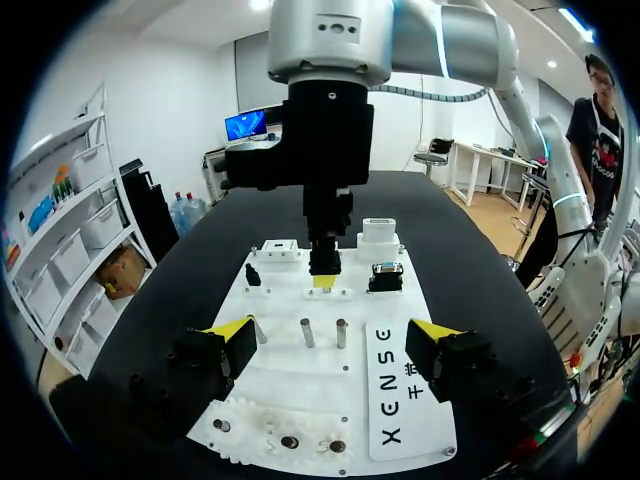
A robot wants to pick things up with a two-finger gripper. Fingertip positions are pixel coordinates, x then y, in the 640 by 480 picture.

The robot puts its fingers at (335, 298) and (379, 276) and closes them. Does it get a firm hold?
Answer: No

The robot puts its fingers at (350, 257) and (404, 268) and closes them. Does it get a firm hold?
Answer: No

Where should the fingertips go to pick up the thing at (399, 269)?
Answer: [[362, 284], [405, 283]]

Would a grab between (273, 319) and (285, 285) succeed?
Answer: No

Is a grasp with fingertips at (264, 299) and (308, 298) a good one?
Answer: No

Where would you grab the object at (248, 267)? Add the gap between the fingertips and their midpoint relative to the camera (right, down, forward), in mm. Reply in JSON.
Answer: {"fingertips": [[234, 284], [277, 281]], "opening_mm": 59, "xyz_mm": [-94, 49, 253]}

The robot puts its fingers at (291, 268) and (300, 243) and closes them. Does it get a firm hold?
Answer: Yes

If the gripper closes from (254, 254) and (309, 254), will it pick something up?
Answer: Yes

